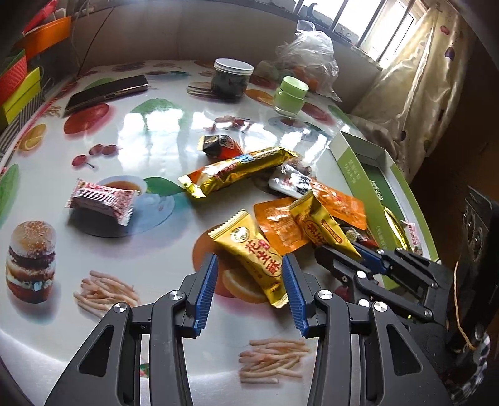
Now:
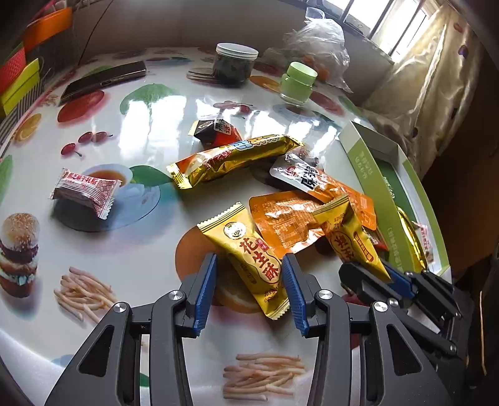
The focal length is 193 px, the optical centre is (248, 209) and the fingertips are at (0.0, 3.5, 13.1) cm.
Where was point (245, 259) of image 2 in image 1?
[250, 258]
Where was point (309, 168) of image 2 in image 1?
[303, 177]
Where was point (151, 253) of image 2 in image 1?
[169, 255]
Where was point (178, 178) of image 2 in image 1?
[190, 188]
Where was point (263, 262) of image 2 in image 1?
[266, 260]
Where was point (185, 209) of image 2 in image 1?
[197, 215]
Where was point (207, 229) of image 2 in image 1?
[216, 236]
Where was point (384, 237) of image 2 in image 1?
[373, 235]
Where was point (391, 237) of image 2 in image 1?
[379, 234]
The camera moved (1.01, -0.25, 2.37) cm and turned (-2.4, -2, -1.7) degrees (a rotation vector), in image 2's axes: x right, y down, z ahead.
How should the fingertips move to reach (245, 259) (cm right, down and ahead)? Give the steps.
Same point in image 1: (250, 258)
Lens distortion: too large to triangulate
Depth by eye ≈ 11.9 cm
Right of the camera = (x - centre x) * depth / focal length = (245 - 248) * 11.9 / 193 = -0.2 cm
Down from the camera = (y - centre y) * depth / focal length = (259 - 209) * 11.9 / 193 = 3.1 cm
Offset = (right, down, depth) - fingertips = (-0.2, 3.1, 11.9) - (0.0, 3.5, 13.1) = (-0.2, -0.4, -1.2) cm
If I closed now, would that point be between the fingertips? yes
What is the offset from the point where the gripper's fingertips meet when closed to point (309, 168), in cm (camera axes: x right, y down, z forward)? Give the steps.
Same point in image 1: (303, 177)
Lens distortion: small
Corrected for the turn = (303, 177) rotated by (2.4, 2, 1.7) degrees = (312, 170)
Shift in x = 312 - 309 = 3 px, too small to triangulate
Depth by eye ≈ 19.3 cm
Right of the camera ≈ 6.5 cm
Down from the camera ≈ -4.4 cm
Offset = (right, down, depth) - fingertips = (6.5, -4.4, 19.3) - (0.0, 3.5, 13.1) = (6.5, -7.9, 6.2) cm
If I closed now, would that point be between the fingertips? no
